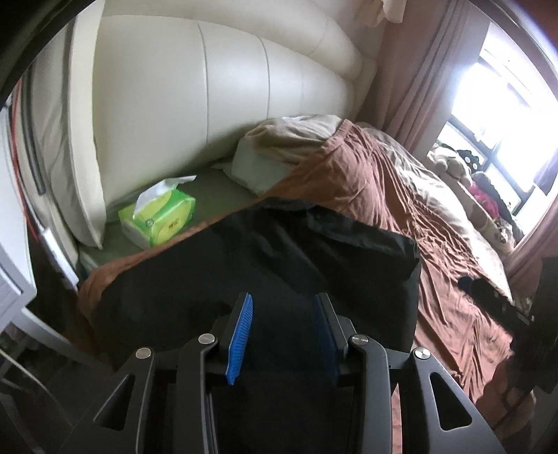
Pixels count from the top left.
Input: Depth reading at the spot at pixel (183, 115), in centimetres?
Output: The photo places the spot at pixel (183, 115) at a depth of 34.2 centimetres.
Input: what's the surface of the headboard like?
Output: It's smooth and padded, split into panels by seams.
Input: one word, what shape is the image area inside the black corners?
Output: Round
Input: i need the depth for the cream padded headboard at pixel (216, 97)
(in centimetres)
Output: Measured from the camera, the cream padded headboard at pixel (216, 97) is 37.7 centimetres away.
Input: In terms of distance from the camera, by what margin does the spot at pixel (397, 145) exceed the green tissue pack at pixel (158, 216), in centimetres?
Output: From the viewpoint, the spot at pixel (397, 145) is farther than the green tissue pack at pixel (158, 216) by approximately 74.9 centimetres.
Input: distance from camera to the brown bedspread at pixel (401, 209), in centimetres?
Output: The brown bedspread at pixel (401, 209) is at a depth of 68.4 centimetres.
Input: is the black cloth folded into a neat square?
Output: No, it's spread out loosely with creases.
